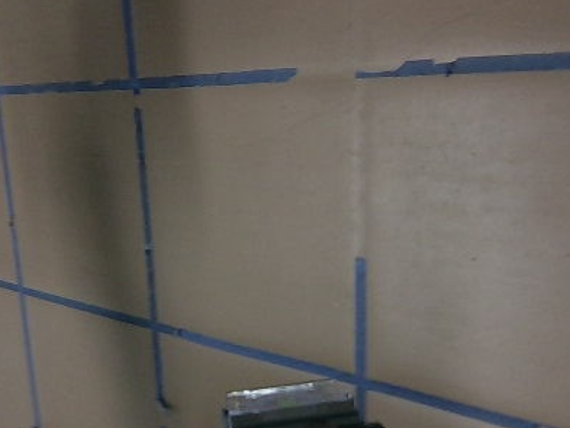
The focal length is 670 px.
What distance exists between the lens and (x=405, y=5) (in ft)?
1.496

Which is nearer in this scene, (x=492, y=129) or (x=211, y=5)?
(x=492, y=129)

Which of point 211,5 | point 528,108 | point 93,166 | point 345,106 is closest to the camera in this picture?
point 528,108

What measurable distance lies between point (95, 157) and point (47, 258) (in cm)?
16.3

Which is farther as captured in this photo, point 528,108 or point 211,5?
point 211,5

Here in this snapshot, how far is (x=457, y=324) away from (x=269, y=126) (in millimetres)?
211

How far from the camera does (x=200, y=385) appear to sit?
65.2cm

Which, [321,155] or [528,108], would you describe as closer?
[528,108]

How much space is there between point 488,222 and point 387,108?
0.105 m

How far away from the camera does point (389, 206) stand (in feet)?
1.613

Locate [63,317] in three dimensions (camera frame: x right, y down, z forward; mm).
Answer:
(-258, 120, 776)

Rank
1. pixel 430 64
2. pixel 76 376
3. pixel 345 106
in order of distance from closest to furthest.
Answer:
1. pixel 430 64
2. pixel 345 106
3. pixel 76 376

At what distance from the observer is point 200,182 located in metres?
0.601

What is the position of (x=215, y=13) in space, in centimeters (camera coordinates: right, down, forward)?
(-5.7, -16.3, 55.7)

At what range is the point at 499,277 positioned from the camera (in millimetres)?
451

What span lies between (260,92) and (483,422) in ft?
0.989

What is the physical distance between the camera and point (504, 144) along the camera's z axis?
0.433 meters

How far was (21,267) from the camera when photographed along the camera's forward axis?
0.813 metres

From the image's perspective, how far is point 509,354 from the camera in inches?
17.96

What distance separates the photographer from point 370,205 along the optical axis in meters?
0.501

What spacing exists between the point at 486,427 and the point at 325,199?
203 millimetres

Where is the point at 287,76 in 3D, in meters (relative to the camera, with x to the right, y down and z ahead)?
(0.002, -0.106, 0.524)

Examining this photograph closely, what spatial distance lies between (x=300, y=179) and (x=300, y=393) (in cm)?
33.5
